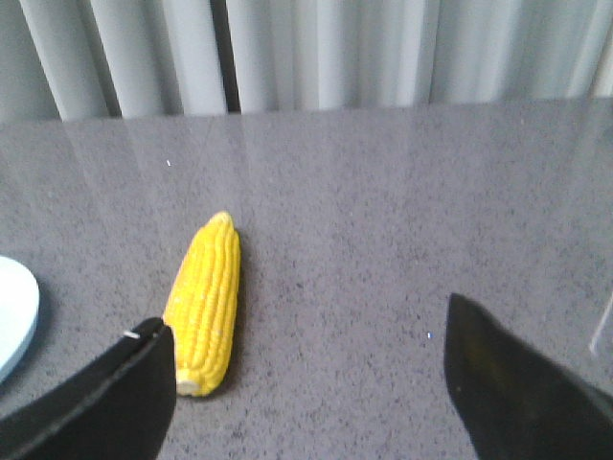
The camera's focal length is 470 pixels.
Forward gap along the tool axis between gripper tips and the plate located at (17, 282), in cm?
Approximately 25.1 cm.

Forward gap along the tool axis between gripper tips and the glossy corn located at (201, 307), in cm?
Approximately 18.5 cm.

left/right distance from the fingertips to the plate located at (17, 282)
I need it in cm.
Roughly 24.2 cm to the left.

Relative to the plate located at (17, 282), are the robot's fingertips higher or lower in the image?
The robot's fingertips are lower in the image.

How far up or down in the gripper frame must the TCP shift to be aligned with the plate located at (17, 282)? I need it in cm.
The up/down move of the end effector in its own frame that lines it up with the plate located at (17, 282) is 11.6 cm down.

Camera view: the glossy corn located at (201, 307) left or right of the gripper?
Left!

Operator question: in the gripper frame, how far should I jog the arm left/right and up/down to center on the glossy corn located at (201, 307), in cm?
The gripper should go 7.5 cm to the left and 10.0 cm down.

